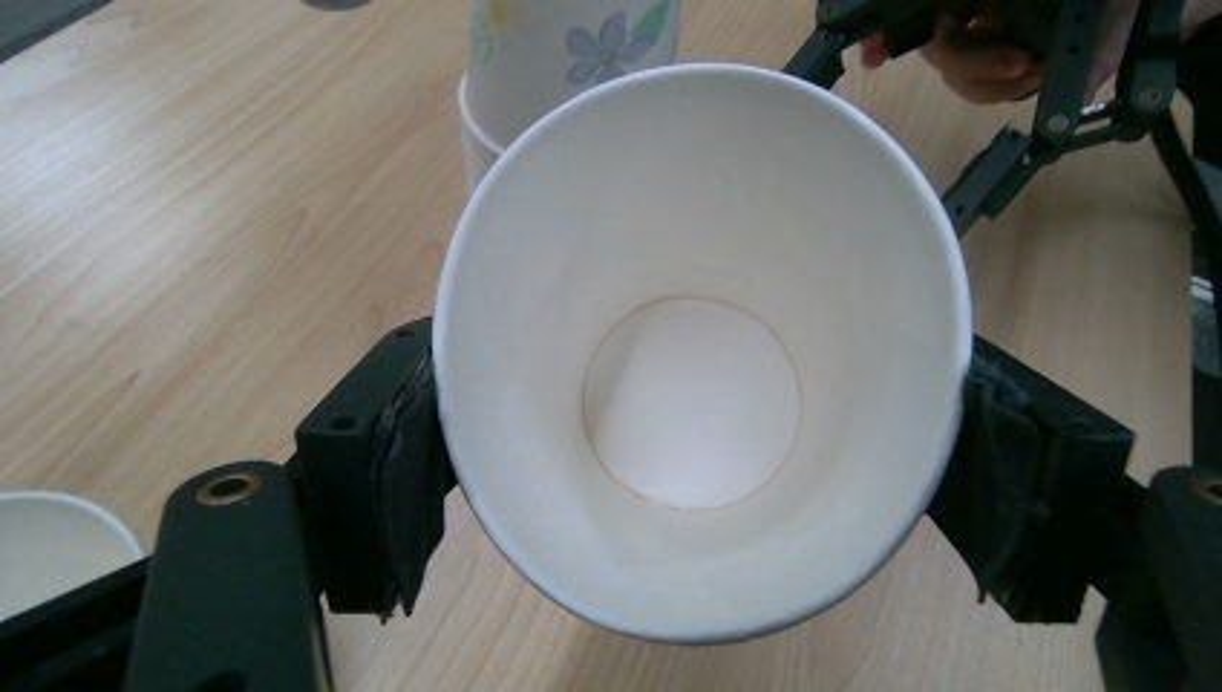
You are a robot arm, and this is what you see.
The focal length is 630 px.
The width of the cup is 7.2 centimeters.
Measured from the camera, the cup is 13.3 centimeters away.
